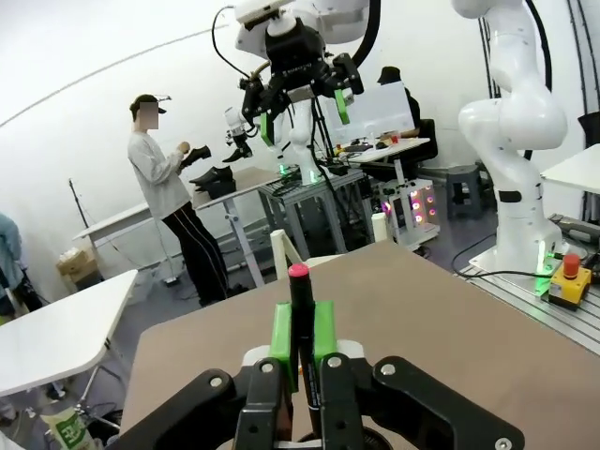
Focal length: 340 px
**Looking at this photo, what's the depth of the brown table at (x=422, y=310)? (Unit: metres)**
Roughly 0.50 metres.

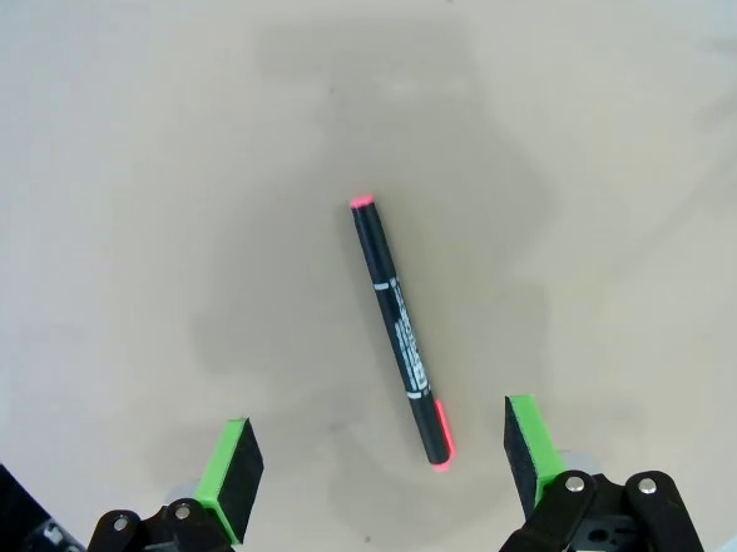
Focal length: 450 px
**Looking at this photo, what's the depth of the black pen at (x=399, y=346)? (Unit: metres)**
Roughly 0.19 metres.

